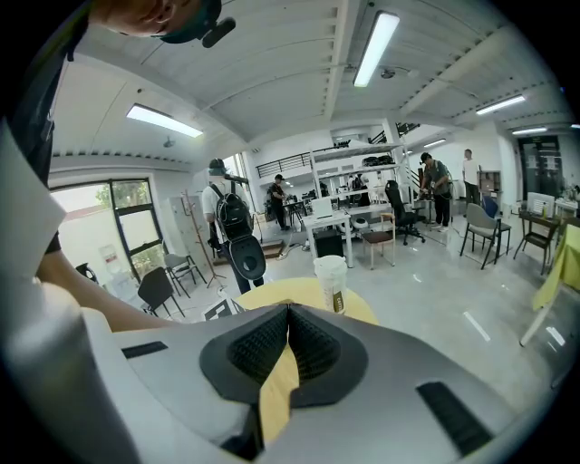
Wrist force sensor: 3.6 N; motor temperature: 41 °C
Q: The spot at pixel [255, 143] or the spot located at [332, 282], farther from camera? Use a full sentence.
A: Looking at the spot at pixel [255, 143] and the spot located at [332, 282], the one further back is the spot at pixel [255, 143].
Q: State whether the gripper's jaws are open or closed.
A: The jaws look closed, with their tips meeting.
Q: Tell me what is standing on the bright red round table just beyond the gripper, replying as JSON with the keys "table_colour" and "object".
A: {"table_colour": "yellow, not red", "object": "a white cup"}
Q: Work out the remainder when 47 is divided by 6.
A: The remainder is 5.
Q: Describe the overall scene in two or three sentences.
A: This is a fisheye view of a bright indoor workspace with a shiny pale floor, white walls and long ceiling lights. Several people are standing around the room, among desks, shelves and scattered chairs. Large glass doors or windows on the left let in daylight.
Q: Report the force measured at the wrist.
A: The wrist force sensor reads 3.6 N.
